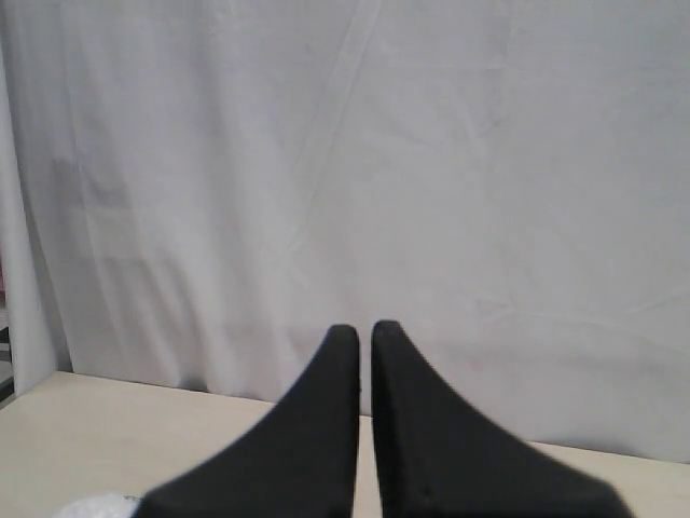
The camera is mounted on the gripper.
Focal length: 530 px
Query: Can you estimate how far the spot at pixel (270, 379) is from the spot at pixel (330, 166), in mm? Answer in a sentence.
Result: They're about 333 millimetres apart.
Query: Can you estimate how far the spot at pixel (426, 229) is from the spot at pixel (326, 383), in mm? Answer in a sentence.
Result: They're about 538 millimetres apart.
Query: Can you estimate how far the spot at pixel (681, 400) is from the spot at pixel (644, 82), in mm? Answer in a sentence.
Result: They're about 359 millimetres apart.
Query: Guess how far the spot at pixel (426, 229) is from the lens. [mm] Tell me briefly.
Result: Maybe 615 millimetres.
Query: depth of the spot at pixel (644, 82)
[mm] Tell me briefly.
Result: Looks like 503 millimetres.
Query: Depth of the spot at pixel (681, 400) from the viewer, in mm? Tell me briefly.
Result: Estimated at 605 millimetres.
Query: Which has more distance from the camera: the spot at pixel (330, 166) or the spot at pixel (348, 432)? Answer in a sentence.
Result: The spot at pixel (330, 166) sits farther back.
